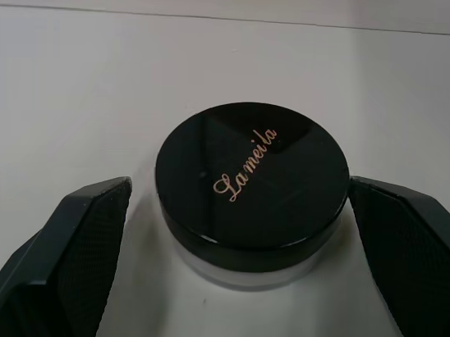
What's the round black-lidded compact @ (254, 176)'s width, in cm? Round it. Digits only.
5
